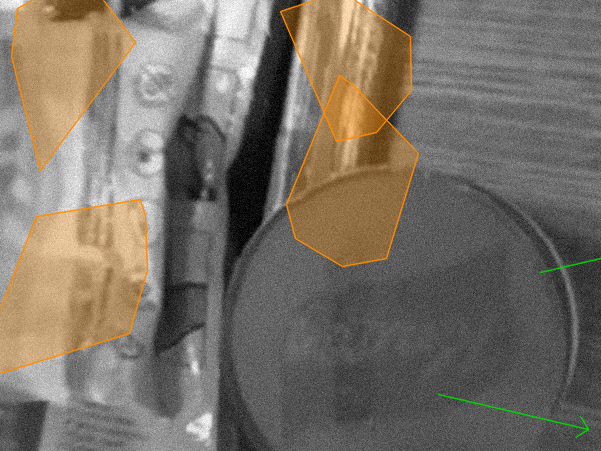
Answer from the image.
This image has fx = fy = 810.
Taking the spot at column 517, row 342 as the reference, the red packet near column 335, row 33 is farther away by 0.091 m.
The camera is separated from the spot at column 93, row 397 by 0.241 m.
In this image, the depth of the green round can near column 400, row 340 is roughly 0.149 m.
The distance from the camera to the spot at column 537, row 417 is 0.139 m.
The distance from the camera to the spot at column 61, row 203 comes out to 0.228 m.
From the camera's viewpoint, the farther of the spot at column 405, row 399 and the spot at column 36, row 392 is the spot at column 36, row 392.
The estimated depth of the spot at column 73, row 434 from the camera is 0.256 m.
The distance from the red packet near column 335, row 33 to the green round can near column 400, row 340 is 0.114 m.
